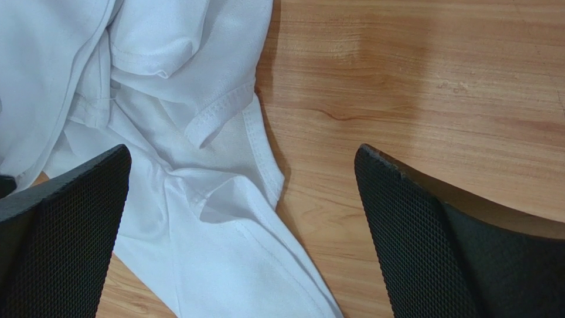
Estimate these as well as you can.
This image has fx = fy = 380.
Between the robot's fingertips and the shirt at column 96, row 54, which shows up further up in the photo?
the shirt at column 96, row 54
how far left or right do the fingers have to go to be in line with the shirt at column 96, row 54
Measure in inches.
left by 4.2 in
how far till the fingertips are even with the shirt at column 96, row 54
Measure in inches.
about 4.5 in
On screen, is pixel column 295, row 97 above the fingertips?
yes
